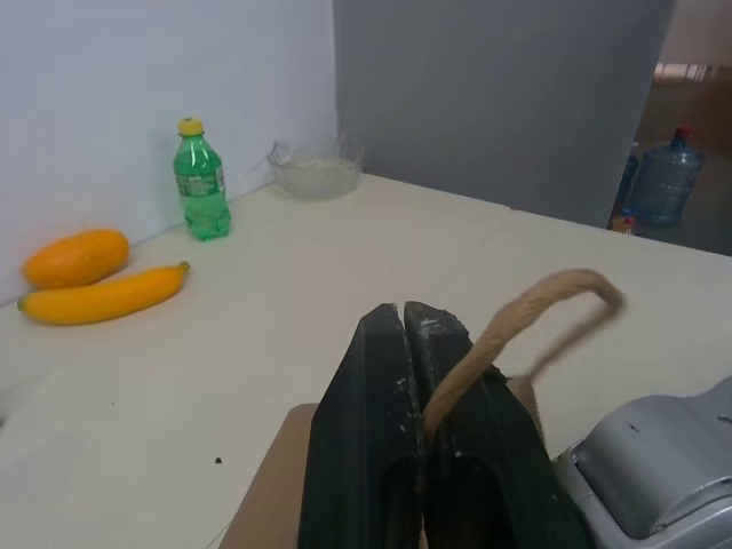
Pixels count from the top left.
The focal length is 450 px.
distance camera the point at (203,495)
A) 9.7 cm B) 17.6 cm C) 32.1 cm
C
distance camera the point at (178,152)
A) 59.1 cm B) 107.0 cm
A
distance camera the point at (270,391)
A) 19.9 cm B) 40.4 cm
B
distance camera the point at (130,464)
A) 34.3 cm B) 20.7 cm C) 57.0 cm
A
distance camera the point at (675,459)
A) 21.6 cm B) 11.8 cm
A
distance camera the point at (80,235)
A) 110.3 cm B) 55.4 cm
B
